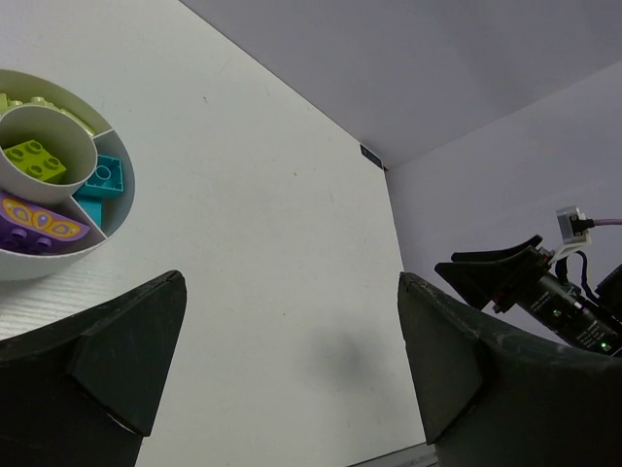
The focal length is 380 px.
Where along the depth axis is pixel (106, 79), counting from the camera? (in cm) Roughly is fine. Digits only.
46
How far from the camera would you say pixel (255, 341) is? (in cm) Roughly is fine. Digits only.
50
Determine whether pixel (555, 48) or pixel (183, 399) is closer to the camera.
pixel (183, 399)
Is pixel (71, 251) or pixel (544, 89) the nearer one?
pixel (71, 251)
Quick check: how far is pixel (255, 341) from pixel (555, 48)? (in cm) Roughly is fine. Digits only.
82
How far are pixel (544, 89) and pixel (71, 251) from each other? (in cm) Roughly is fine. Digits only.
99
depth of pixel (522, 345)
(in cm) Roughly is fine. Digits only.
8
How far is pixel (106, 79) from pixel (183, 399)? (in cm) Roughly is fine. Digits only.
38
